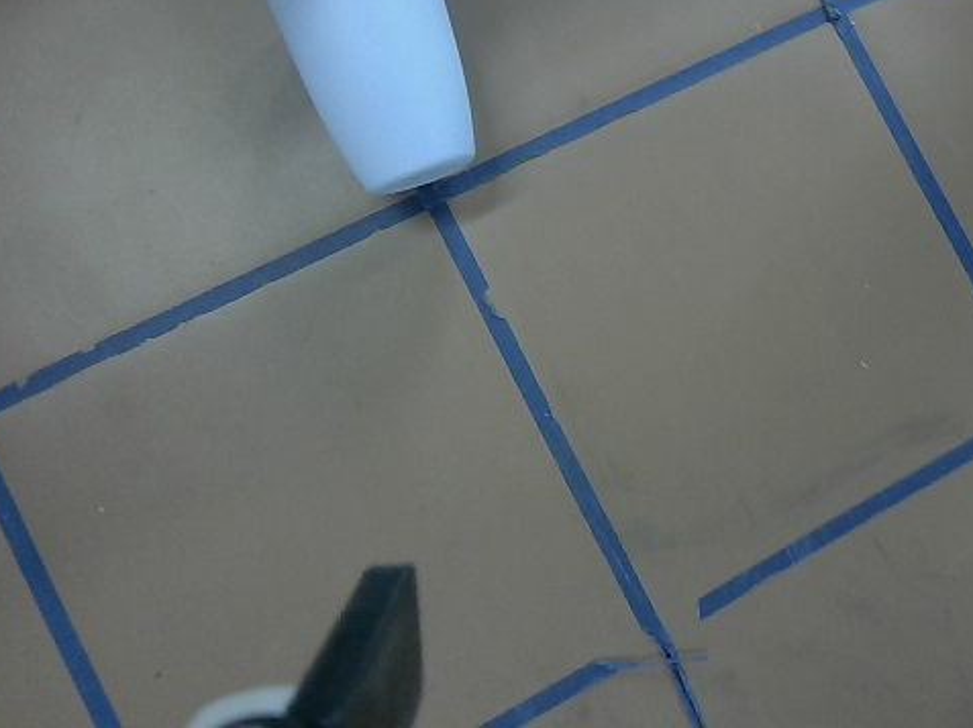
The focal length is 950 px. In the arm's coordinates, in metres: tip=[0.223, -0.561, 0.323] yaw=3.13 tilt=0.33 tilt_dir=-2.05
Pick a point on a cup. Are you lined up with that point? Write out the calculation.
Cup: pixel (355, 3)
Going straight down, the gripper lands at: (567, 477)
Gap right in the image ≈ -0.095 m
Gap up in the image ≈ 0.209 m
Image right, in the arm's axes = (cos(yaw), sin(yaw)) = (cos(3.13), sin(3.13)) = (-1.000, 0.012)
Image up, in the arm's axes = (-sin(yaw), cos(yaw)) = (-0.012, -1.000)
Move = gap right × image right + gap up × image up = -0.095 × (-1.000, 0.012) + 0.209 × (-0.012, -1.000) = (0.092, -0.210) m
New position = tip + move = (0.223, -0.561) + (0.092, -0.210) = (0.315, -0.771) m
Length of the move = √(0.092² + (-0.210)²) = 0.229 m
Lined up (within 0.02 m)? 0.229 ≥ 0.02, so no
